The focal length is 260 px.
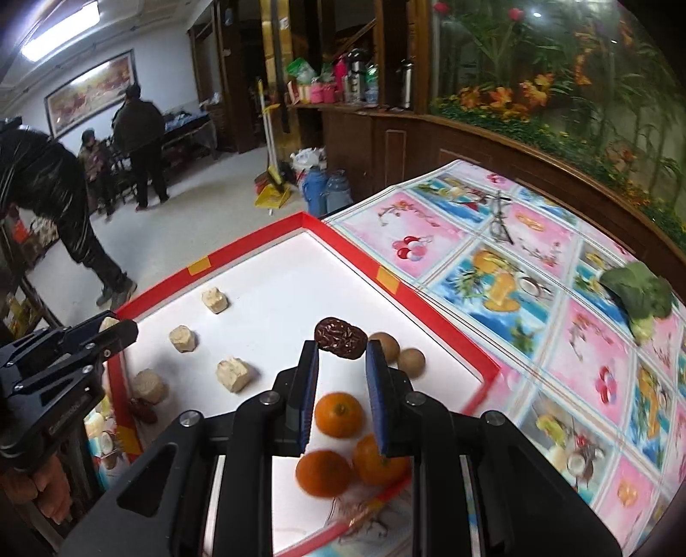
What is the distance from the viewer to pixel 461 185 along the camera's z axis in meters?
0.400

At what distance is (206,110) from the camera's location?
2.942 meters

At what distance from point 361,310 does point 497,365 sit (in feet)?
0.394

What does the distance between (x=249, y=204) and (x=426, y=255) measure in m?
1.930

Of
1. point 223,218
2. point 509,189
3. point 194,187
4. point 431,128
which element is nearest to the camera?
point 509,189

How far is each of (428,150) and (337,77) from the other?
85.3 centimetres

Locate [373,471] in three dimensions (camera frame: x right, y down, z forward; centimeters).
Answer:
(1.9, 10.4, 11.8)

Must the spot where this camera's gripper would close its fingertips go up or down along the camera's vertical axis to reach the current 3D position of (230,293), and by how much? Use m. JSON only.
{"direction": "up", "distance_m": 0.026}

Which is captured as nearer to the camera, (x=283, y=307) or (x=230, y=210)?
(x=283, y=307)

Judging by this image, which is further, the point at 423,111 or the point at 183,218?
the point at 183,218

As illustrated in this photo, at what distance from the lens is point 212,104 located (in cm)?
278.4

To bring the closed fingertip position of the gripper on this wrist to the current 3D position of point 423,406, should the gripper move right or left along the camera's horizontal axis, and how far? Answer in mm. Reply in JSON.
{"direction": "right", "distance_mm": 23}

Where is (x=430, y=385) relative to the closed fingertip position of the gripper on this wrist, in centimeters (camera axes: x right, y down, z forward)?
(6.6, 3.9, 4.7)

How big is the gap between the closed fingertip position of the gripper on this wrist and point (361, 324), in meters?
0.087

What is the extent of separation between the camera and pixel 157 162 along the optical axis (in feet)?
6.503

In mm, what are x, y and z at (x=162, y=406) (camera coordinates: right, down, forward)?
(-141, 99, 158)

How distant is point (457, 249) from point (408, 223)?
71 mm

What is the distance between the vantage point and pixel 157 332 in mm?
206

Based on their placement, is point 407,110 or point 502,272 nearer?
point 502,272

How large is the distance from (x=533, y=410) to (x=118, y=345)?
304 millimetres

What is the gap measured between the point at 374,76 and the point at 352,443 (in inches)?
63.38

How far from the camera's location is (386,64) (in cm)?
98.8

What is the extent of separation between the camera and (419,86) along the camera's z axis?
3.157ft

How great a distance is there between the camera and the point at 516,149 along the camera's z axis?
0.792m

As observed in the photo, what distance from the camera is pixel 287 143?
73.83 inches

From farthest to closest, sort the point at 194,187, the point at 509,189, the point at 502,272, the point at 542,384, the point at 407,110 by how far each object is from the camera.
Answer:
1. the point at 194,187
2. the point at 407,110
3. the point at 509,189
4. the point at 502,272
5. the point at 542,384

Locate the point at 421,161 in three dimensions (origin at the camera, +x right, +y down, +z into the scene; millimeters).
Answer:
(419, -624, 1216)
